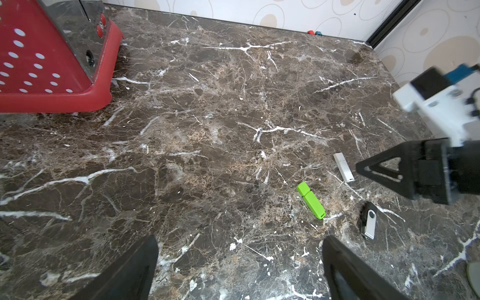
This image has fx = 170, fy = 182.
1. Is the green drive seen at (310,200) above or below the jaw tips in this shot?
above
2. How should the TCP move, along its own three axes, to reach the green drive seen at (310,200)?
right by 12.3 centimeters, down by 11.0 centimeters, forward by 15.4 centimeters
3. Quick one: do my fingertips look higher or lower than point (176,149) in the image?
lower
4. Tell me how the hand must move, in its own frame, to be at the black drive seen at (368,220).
right by 22.8 centimeters, down by 14.7 centimeters, forward by 14.5 centimeters
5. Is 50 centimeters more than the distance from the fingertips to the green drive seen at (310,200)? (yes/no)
yes
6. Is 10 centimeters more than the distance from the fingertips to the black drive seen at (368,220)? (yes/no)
no
